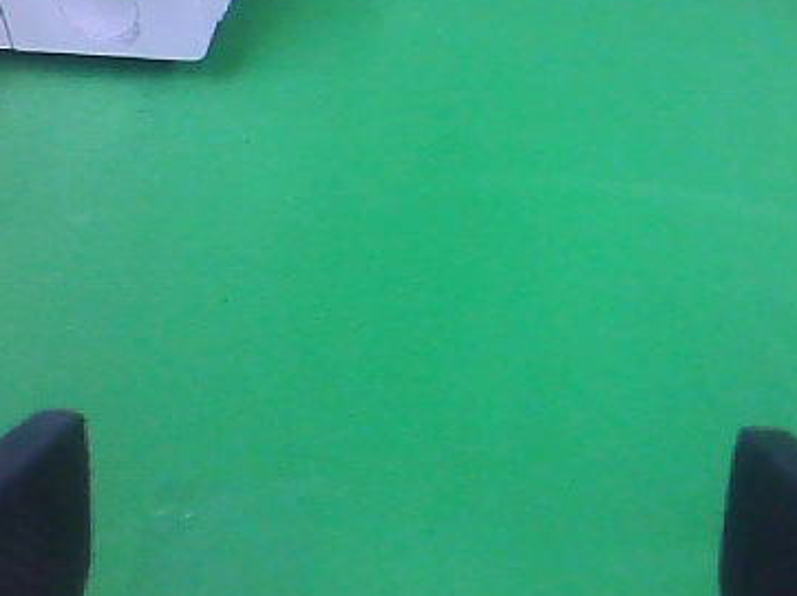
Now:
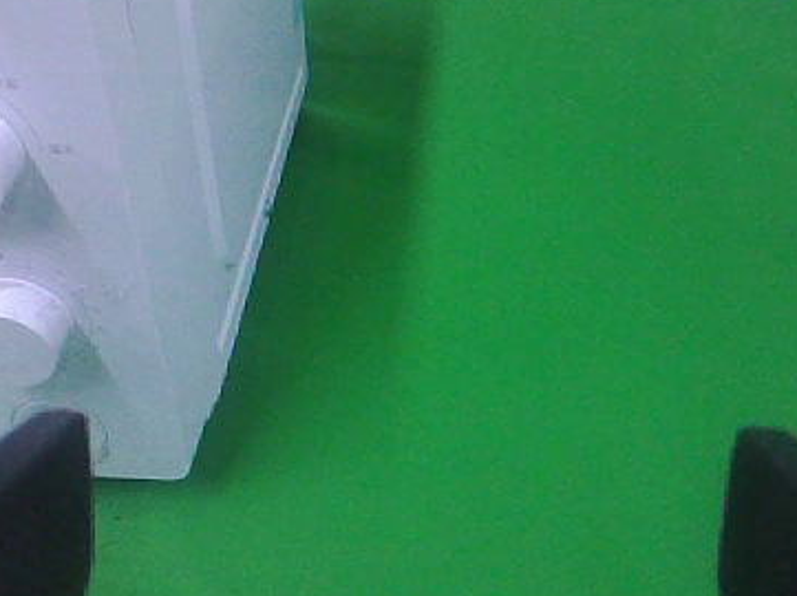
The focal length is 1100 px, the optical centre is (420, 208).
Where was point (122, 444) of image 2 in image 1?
[151, 20]
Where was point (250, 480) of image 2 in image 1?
[255, 74]
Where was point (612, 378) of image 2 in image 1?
[561, 13]
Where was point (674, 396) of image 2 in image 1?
[613, 25]
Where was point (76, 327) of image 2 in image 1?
out of view
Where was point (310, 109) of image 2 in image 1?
out of view
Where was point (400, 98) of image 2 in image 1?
out of view
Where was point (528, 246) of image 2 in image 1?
out of view
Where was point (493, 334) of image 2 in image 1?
out of view
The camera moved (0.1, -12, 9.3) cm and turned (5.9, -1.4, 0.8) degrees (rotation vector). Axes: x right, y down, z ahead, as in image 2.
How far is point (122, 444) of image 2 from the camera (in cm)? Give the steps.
In image 1: (151, 20)
Lens distortion: small
Without the rotation = (151, 20) rotated by (-5.9, 1.4, -0.8) degrees = (181, 139)
Shift in y = 139 - 444 = -305 px
Pixels from centre = 139 - 208 = -69 px
Depth = (focal length * move down - pixels from centre * move ahead) / shift = (1100 * (-12) - (-69) * 9.3) / (-305) = (-13200 - (-641.7)) / (-305) = -12558.3 / (-305) = 41.2 cm
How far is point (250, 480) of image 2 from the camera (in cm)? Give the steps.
In image 1: (255, 74)
Lens distortion: small
Without the rotation = (255, 74) rotated by (-5.9, 1.4, -0.8) degrees = (282, 190)
Shift in y = 190 - 480 = -290 px
Pixels from centre = 190 - 208 = -18 px
Depth = (focal length * move down - pixels from centre * move ahead) / shift = (1100 * (-12) - (-18) * 9.3) / (-290) = (-13200 - (-167.4)) / (-290) = -13032.6 / (-290) = 44.9 cm
